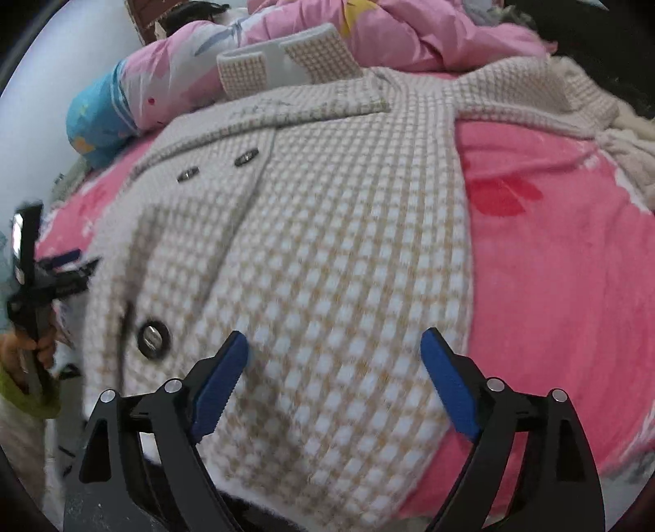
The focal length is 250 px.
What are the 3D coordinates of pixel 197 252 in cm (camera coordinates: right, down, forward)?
(-10.4, -1.1, 17.2)

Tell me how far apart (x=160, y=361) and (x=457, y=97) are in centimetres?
40.2

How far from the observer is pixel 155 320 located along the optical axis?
0.482 feet

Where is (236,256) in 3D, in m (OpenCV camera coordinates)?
(-0.070, -0.007, 0.171)

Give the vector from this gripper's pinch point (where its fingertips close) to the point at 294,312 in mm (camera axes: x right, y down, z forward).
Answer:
(-23, -10, 12)

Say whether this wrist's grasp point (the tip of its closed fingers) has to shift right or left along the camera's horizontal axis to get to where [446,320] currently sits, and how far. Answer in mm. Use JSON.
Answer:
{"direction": "right", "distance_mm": 60}

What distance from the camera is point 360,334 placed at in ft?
0.43

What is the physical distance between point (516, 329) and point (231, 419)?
177 mm

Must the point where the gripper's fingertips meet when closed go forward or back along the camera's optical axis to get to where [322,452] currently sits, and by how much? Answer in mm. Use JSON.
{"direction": "back", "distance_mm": 27}

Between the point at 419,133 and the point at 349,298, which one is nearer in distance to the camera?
the point at 349,298

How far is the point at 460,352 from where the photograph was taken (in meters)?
0.11

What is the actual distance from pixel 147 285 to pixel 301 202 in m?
0.14

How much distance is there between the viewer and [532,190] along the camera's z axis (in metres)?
0.17

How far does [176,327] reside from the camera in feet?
0.49

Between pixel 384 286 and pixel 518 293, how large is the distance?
91mm

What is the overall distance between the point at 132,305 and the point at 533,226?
0.33 m

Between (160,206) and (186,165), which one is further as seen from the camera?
(186,165)

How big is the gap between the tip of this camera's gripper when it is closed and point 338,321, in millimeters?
9

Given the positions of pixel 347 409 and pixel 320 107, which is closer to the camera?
pixel 347 409

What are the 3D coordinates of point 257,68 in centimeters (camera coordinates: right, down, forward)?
(-12.5, -32.7, 30.2)

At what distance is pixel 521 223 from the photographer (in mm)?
153

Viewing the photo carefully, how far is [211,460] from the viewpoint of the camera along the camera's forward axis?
0.331ft

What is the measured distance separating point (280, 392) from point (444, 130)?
0.821ft

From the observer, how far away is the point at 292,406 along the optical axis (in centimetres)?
11.6

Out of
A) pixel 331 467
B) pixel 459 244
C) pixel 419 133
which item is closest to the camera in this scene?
pixel 331 467

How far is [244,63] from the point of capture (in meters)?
0.29

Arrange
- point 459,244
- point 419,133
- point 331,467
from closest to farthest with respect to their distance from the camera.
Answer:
point 331,467 < point 459,244 < point 419,133
